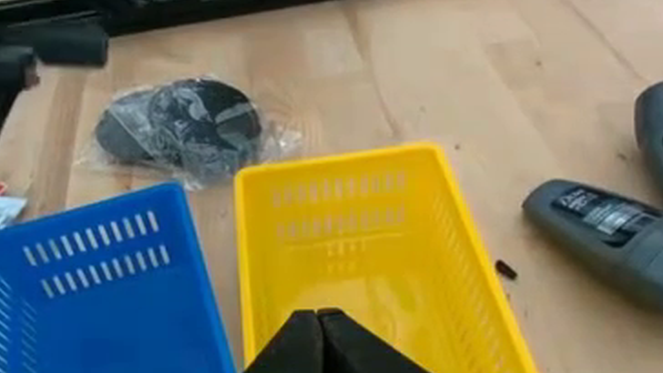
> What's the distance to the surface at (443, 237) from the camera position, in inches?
That's 12.4 in.
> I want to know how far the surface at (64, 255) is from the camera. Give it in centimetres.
Maybe 31.4 cm.
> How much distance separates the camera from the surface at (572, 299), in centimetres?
32.6 cm.
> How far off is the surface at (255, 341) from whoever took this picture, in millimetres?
250 mm from the camera.
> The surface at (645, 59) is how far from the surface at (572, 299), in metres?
About 0.241 m, straight-line.
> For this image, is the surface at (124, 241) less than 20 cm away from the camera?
no
